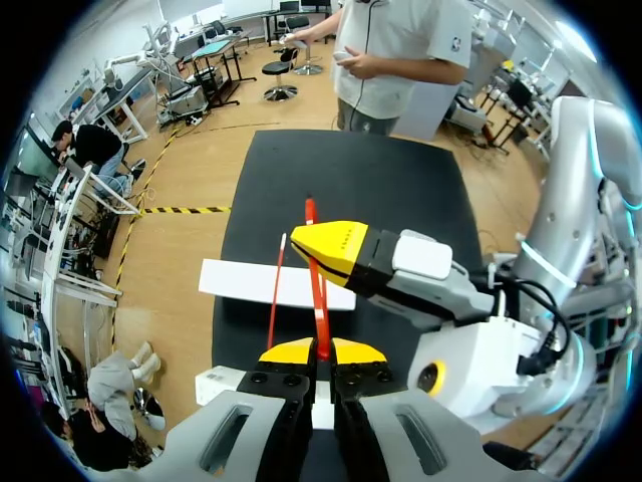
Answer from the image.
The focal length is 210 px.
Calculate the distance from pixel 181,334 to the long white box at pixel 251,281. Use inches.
48.0 inches
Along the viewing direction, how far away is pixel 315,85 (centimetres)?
190.7 centimetres
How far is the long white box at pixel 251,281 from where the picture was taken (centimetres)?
33.9 centimetres
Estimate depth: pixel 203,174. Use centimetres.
146.0 centimetres
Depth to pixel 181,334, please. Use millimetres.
1074 millimetres
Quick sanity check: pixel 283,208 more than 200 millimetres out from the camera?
yes
